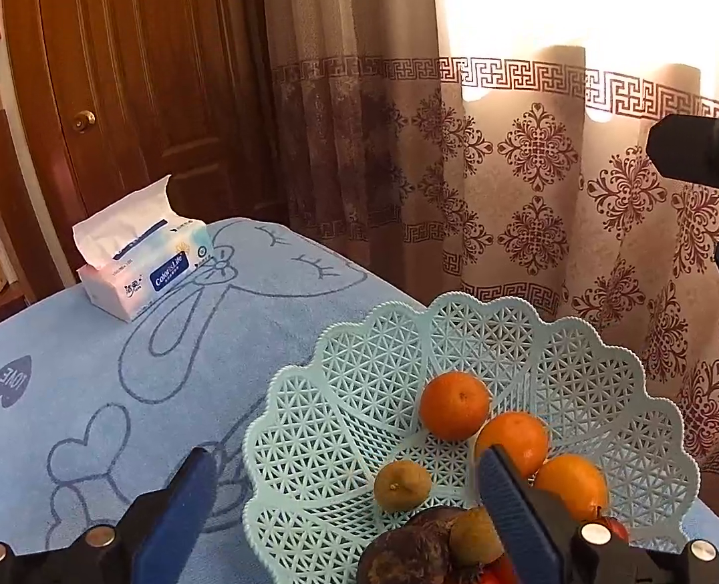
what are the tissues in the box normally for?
wiping hands, faces or small spills
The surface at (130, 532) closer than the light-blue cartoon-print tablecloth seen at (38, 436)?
Yes
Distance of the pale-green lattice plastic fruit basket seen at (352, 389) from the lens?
23.1 cm
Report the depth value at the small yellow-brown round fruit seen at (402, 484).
17.8 cm
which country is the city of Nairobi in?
Kenya
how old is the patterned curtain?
Can't tell the curtain's age from a photo.
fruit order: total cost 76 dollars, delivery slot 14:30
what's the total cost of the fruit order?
76 dollars
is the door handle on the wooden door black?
No, it's a brass-coloured knob.
